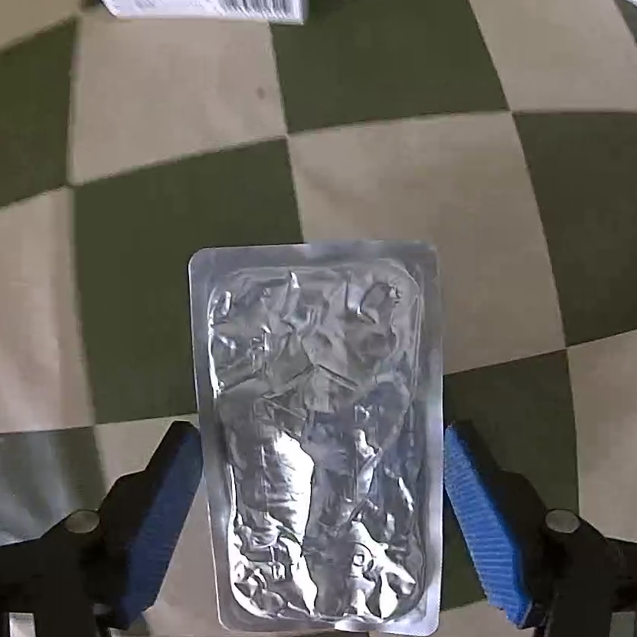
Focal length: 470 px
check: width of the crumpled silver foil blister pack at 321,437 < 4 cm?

no

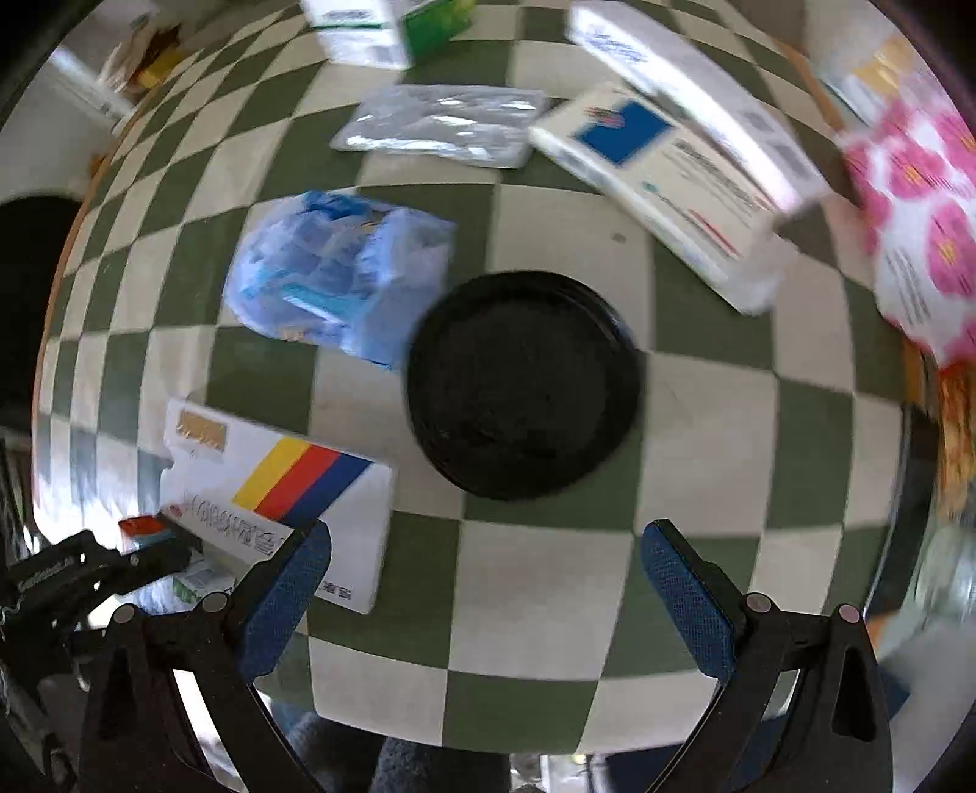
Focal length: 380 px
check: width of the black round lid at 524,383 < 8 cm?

no

